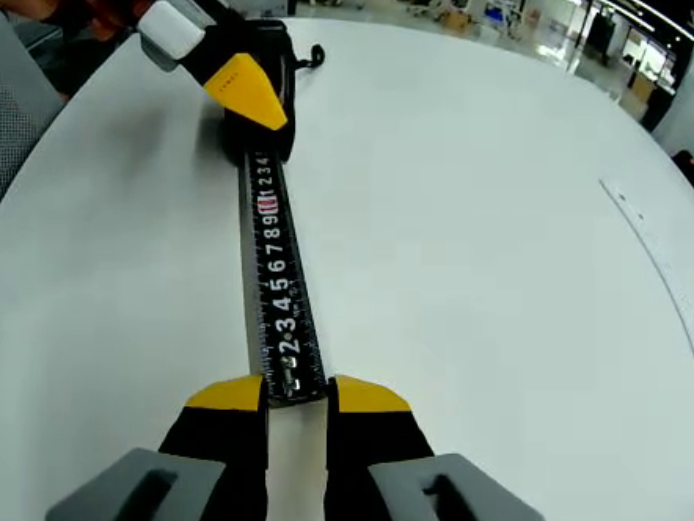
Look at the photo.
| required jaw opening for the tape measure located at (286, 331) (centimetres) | 2 |
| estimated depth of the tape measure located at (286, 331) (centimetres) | 12 |
